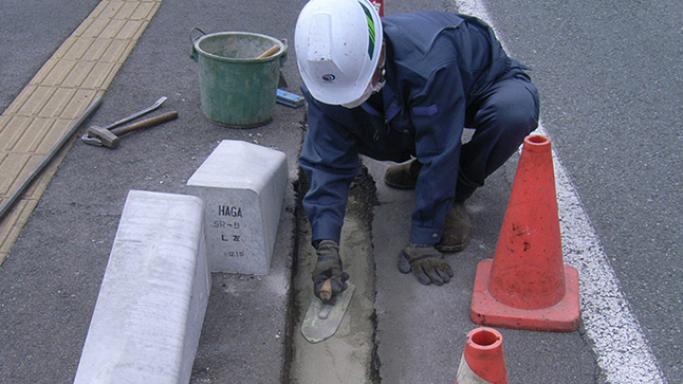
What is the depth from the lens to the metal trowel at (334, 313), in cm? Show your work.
Opposite edges: (347, 281), (321, 342)
Real span across the line of sight ≈ 26.3 cm
Span in the image = √((347 - 321)² + (342 - 281)²) = 66 px
Focal length ≈ 770 px
Depth = focal length · real span / span in the image = 770 · 26.3 / 66 = 306.8 cm
